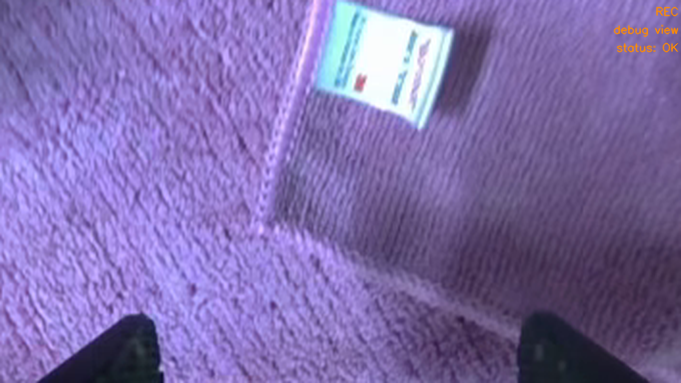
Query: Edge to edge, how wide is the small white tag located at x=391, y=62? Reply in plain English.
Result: Close to 2.9 centimeters.
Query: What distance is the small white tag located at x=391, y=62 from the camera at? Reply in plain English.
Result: I'd say 14.9 centimeters.
